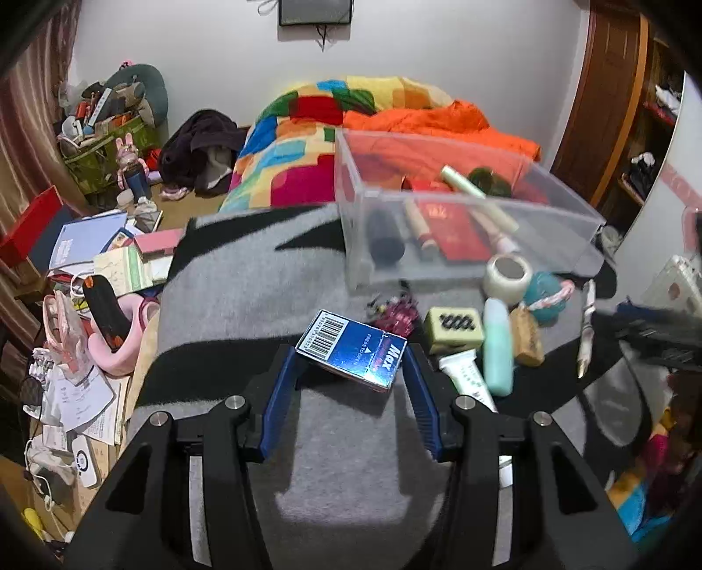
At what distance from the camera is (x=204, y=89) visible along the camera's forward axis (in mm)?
1135

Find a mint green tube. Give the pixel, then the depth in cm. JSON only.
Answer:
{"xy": [498, 347], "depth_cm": 14.3}

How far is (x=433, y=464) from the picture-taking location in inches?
4.23

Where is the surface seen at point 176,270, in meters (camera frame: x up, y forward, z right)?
(0.011, 0.204, -0.156)

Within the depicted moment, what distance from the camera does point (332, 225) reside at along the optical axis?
0.769 ft

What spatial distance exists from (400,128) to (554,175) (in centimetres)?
221.3

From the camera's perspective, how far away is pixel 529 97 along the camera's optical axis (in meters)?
1.350

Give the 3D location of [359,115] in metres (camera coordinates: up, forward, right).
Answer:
(0.464, 0.644, 0.024)

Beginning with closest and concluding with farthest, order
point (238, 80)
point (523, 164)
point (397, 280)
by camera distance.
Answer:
1. point (397, 280)
2. point (523, 164)
3. point (238, 80)

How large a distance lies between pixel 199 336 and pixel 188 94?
5.869ft

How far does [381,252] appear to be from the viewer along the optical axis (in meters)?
0.175

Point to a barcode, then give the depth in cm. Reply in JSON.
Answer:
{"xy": [324, 335], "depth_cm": 12.5}

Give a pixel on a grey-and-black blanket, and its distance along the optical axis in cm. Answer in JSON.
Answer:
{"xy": [246, 307], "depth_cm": 16.8}

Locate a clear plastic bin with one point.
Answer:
[461, 237]

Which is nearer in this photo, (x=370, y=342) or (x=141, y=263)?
(x=370, y=342)

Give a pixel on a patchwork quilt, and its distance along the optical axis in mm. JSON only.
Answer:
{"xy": [307, 132], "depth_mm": 625}

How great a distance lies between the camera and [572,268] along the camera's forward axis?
0.222 meters

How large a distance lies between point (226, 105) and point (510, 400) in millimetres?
1845

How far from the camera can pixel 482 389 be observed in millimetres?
127

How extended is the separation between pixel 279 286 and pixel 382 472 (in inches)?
5.27

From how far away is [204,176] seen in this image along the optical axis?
746mm

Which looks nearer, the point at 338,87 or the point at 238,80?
the point at 338,87

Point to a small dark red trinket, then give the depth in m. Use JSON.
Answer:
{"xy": [395, 307], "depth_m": 0.177}
